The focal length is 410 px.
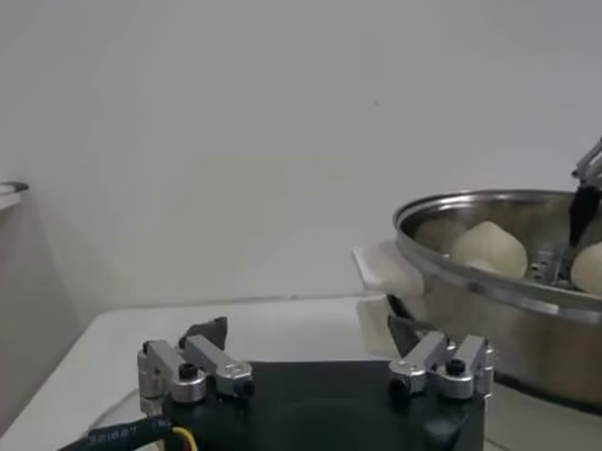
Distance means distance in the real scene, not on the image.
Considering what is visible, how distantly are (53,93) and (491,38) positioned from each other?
0.658 m

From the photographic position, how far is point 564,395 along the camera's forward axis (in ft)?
0.796

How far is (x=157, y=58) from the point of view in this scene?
586mm

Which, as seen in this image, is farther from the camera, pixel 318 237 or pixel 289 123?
pixel 318 237

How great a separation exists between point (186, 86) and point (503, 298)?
1.713ft

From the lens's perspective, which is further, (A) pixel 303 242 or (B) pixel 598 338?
(A) pixel 303 242

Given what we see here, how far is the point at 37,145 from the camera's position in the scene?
60.6 centimetres

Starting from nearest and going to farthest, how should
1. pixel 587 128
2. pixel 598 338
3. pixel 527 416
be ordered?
1. pixel 598 338
2. pixel 527 416
3. pixel 587 128

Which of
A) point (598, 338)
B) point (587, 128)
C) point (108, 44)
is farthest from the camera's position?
point (587, 128)

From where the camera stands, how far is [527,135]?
66.0 centimetres

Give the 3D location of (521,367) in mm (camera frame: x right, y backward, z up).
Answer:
(137, -253, -88)

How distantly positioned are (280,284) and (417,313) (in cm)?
40.4

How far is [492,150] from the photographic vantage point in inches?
26.09

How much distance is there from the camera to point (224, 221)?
0.663 meters

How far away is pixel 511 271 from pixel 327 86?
37.1 centimetres

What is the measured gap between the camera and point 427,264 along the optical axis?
0.298 metres

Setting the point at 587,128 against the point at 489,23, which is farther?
the point at 587,128

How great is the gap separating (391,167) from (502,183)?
189 mm

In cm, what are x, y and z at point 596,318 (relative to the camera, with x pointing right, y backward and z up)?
(16.1, -22.4, -5.0)

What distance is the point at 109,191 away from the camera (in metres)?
0.635

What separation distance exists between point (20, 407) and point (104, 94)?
23.69 inches

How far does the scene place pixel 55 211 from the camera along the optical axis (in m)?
0.637

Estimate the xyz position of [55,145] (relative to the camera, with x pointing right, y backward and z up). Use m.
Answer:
(-0.379, -0.608, 0.124)
